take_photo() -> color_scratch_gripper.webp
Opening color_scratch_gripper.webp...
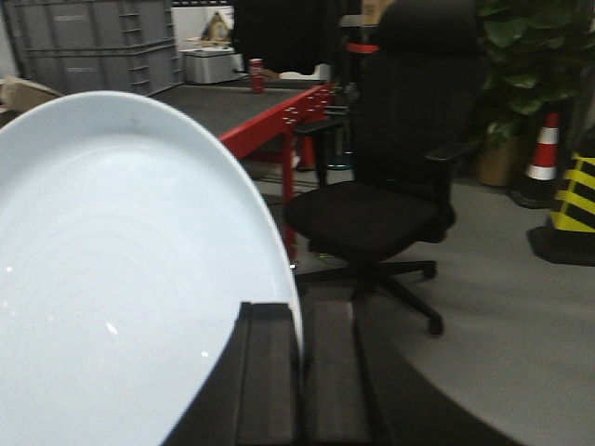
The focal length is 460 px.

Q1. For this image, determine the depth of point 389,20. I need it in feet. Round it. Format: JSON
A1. {"result_ft": 5}

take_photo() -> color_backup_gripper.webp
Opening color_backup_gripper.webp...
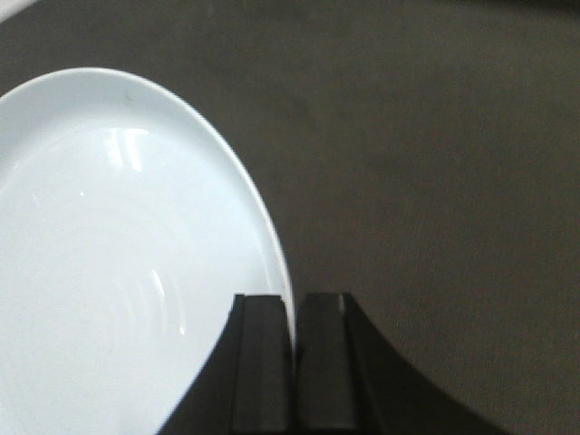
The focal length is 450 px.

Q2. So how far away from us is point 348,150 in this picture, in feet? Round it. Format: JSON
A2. {"result_ft": 2}

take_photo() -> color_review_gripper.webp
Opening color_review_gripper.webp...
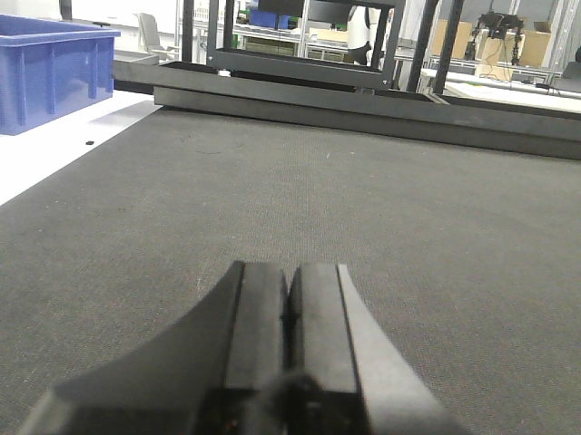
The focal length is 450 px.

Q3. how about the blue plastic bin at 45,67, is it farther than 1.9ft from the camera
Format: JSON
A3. {"result": true}

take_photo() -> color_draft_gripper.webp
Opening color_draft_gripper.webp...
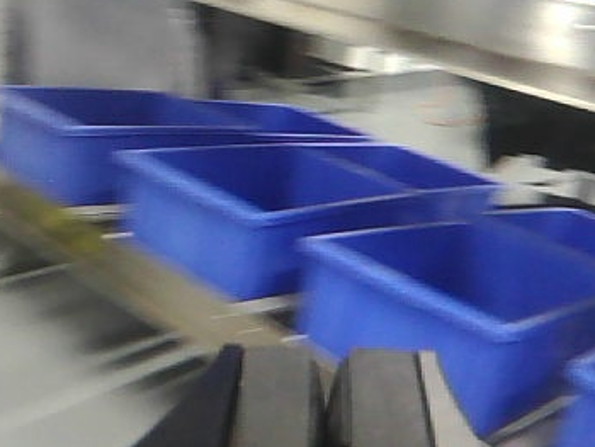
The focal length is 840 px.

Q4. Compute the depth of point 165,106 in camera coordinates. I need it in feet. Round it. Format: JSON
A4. {"result_ft": 6}

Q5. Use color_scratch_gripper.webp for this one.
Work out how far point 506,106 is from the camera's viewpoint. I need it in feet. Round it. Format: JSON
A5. {"result_ft": 8}

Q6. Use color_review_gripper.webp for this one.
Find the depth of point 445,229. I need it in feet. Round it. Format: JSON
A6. {"result_ft": 2}

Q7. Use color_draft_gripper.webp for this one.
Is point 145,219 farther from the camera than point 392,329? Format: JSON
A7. {"result": true}

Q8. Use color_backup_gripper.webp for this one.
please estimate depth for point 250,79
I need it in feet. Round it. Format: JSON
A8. {"result_ft": 2}

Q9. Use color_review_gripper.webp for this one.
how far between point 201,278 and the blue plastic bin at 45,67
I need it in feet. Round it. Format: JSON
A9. {"result_ft": 2}

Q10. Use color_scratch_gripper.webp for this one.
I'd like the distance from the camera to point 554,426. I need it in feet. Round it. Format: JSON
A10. {"result_ft": 4}

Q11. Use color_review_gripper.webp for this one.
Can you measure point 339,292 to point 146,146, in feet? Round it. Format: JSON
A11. {"result_ft": 2}

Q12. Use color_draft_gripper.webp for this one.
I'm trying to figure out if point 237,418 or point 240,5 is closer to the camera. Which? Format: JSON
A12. {"result": "point 237,418"}

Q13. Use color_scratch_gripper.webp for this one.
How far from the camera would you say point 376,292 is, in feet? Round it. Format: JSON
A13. {"result_ft": 6}

